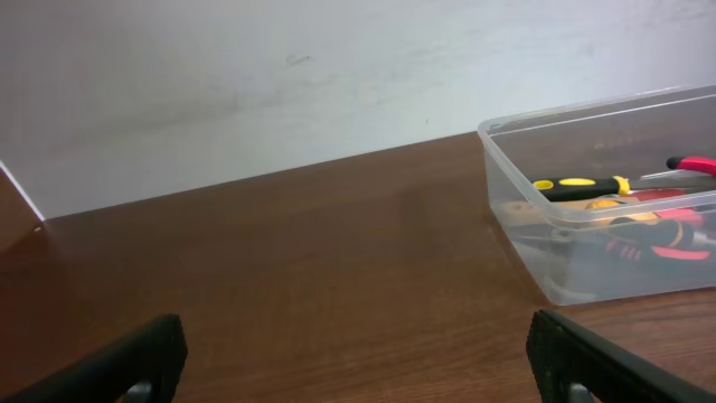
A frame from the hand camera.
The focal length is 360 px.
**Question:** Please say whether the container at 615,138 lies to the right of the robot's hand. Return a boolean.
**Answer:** True

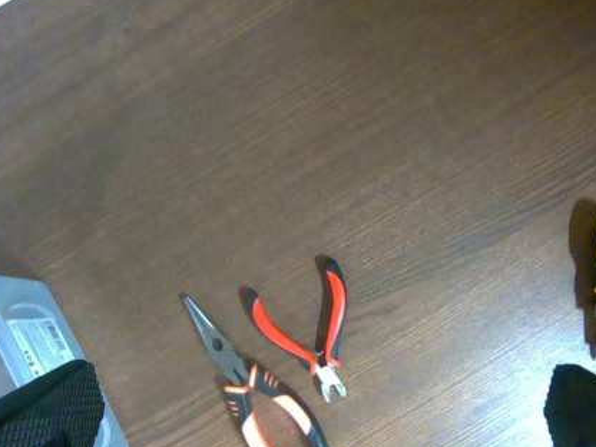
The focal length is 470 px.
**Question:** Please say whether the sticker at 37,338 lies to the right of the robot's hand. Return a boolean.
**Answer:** False

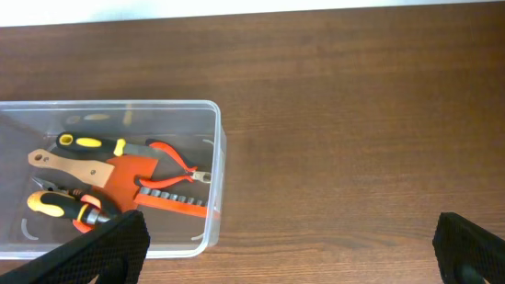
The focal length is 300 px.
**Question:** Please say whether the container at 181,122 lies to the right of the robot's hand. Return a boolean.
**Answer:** False

